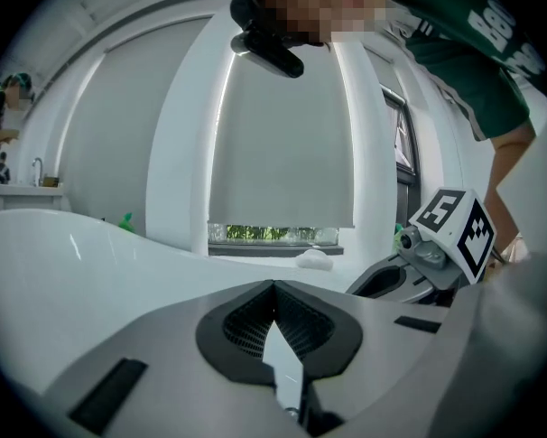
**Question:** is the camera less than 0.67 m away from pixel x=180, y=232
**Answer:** yes

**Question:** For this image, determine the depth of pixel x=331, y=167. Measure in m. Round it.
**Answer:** roughly 0.65 m

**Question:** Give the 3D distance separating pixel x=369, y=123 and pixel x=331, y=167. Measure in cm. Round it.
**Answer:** roughly 32 cm

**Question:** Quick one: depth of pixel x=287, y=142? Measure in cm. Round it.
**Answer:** roughly 61 cm

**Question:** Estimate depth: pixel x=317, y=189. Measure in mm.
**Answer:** roughly 648 mm

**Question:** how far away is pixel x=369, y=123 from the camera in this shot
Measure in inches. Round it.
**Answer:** roughly 21 in

